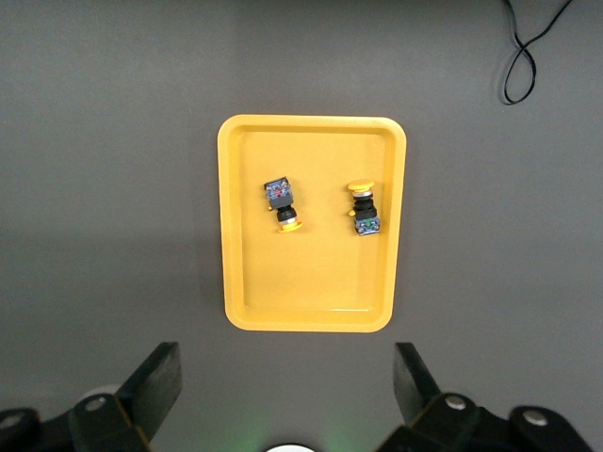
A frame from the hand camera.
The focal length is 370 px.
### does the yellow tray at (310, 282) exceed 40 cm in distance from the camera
Yes

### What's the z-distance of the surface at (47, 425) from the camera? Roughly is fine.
From the viewpoint of this photo, the surface at (47, 425) is 10 cm away.

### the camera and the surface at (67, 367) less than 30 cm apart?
No

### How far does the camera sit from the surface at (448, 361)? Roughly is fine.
The distance between the lens and the surface at (448, 361) is 63 cm.

